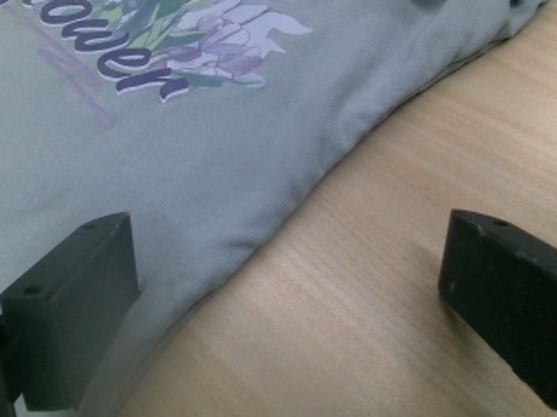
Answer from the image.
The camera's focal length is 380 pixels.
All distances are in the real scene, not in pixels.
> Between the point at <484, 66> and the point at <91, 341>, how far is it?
Best guess: 6.1 in.
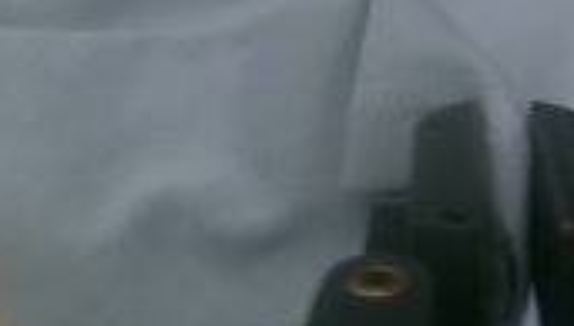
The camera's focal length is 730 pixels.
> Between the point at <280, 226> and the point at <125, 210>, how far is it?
Best guess: 1.2 in.
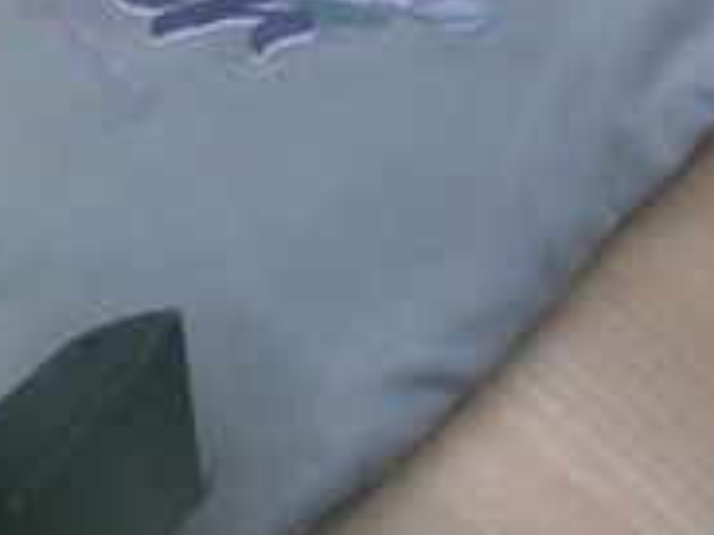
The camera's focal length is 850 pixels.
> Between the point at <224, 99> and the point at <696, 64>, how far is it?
Best guess: 2.8 in.
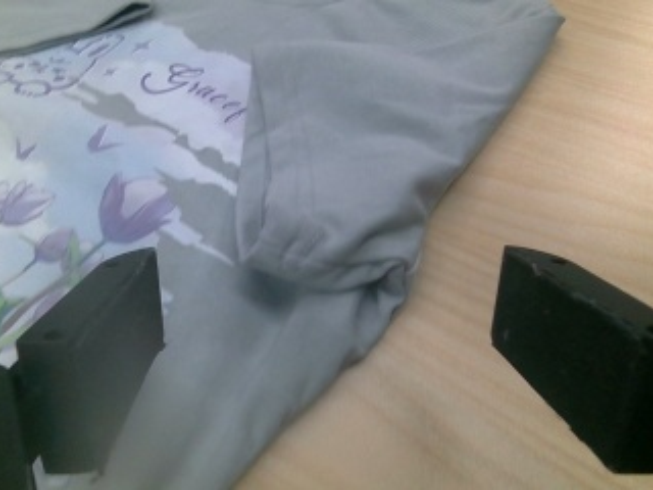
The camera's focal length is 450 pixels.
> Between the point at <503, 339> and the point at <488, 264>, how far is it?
Best guess: 2.9 in.
